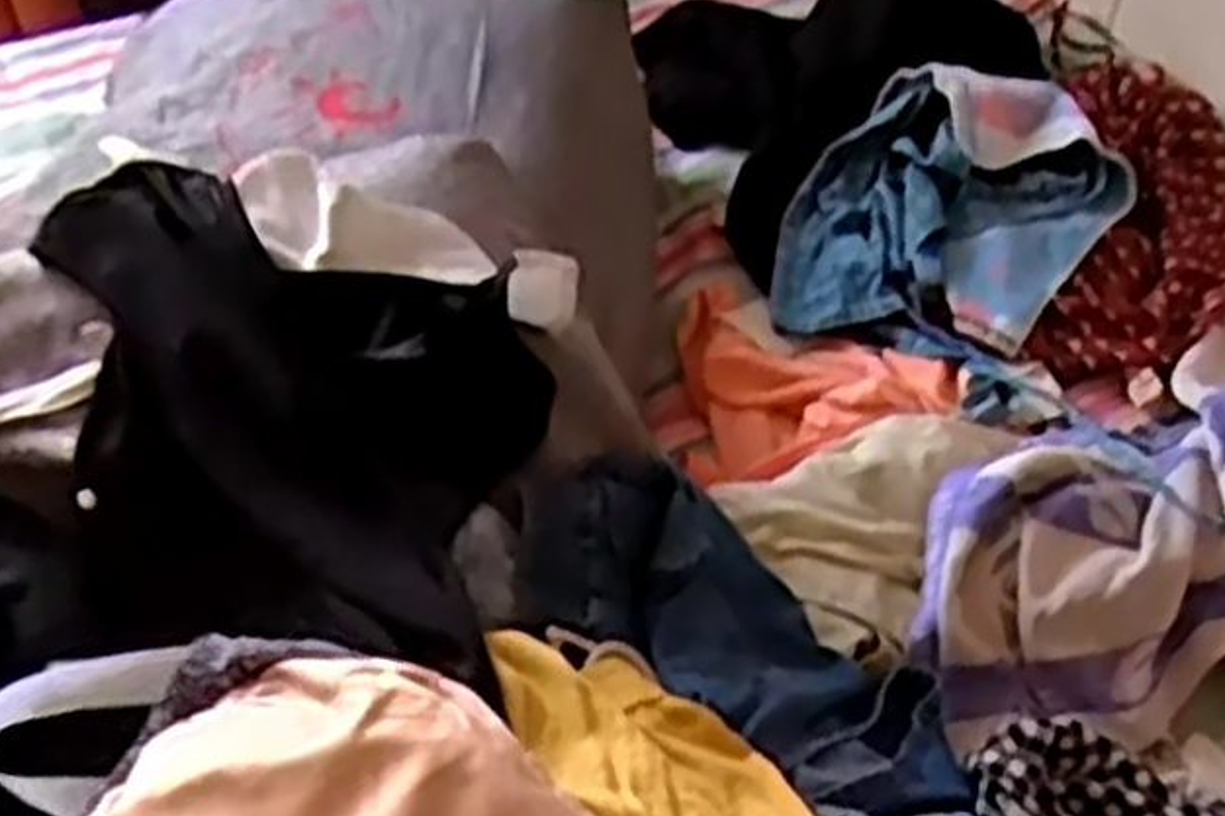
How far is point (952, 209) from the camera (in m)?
1.267
